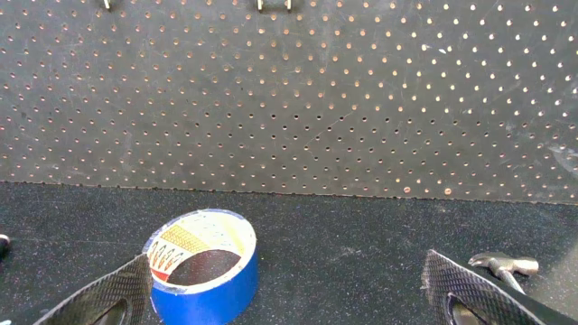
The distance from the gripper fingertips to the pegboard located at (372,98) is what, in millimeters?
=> 258mm
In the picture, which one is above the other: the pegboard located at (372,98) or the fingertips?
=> The pegboard located at (372,98)
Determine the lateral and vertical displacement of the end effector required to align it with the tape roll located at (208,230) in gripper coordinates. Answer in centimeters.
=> Left 7.9cm, down 11.5cm
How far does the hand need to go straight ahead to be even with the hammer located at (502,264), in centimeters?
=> 12.1cm
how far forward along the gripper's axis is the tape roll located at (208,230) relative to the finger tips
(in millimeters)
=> 144mm
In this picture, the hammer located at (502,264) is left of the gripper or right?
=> Right
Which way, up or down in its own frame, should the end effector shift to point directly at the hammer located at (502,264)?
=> Down
